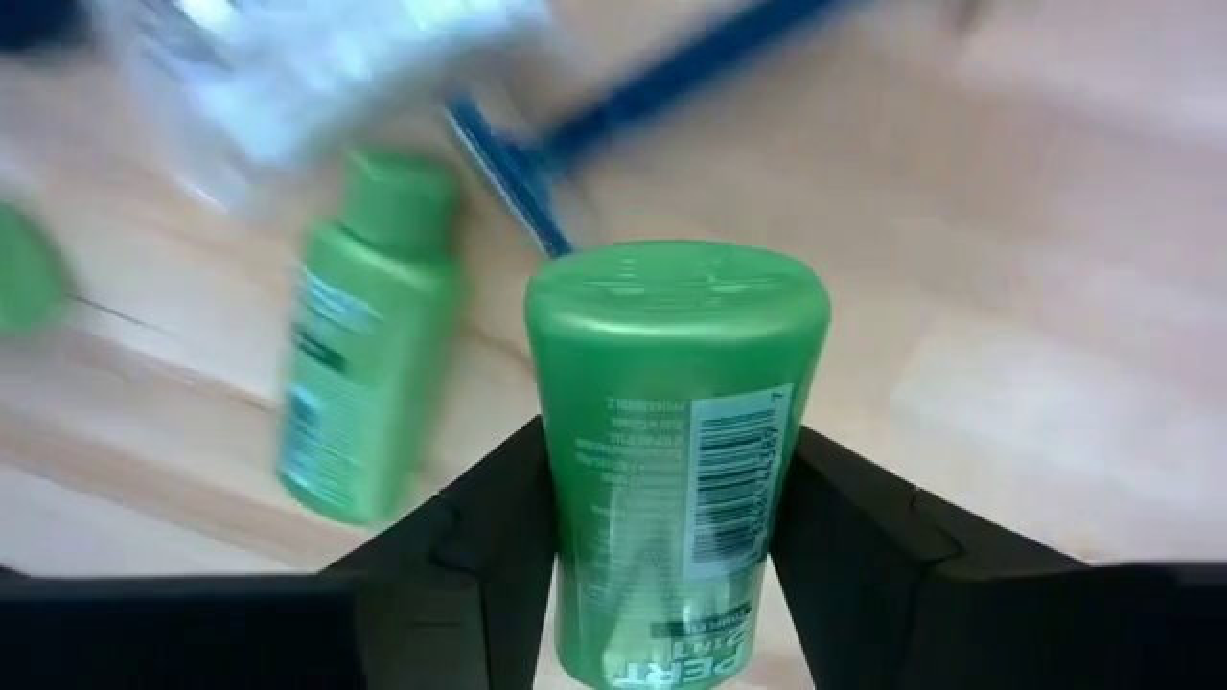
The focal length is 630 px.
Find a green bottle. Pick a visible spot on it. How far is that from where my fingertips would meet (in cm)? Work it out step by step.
Where the fingertips would meet: pixel (672, 448), depth ≈ 10.9 cm
Green bottle: pixel (376, 313), depth ≈ 14.0 cm
Forward = object depth - fingertip depth = 14.0 - 10.9 = 3.1 cm
Right of the fingertips ≈ -6.3 cm
Down from the fingertips ≈ -2.5 cm
Distance = √(forward² + right² + down²) = √(3.1² + (-6.3)² + (-2.5)²) = 7.5 cm
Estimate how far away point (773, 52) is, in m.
0.12
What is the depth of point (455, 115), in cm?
12.7
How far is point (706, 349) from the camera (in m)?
0.07
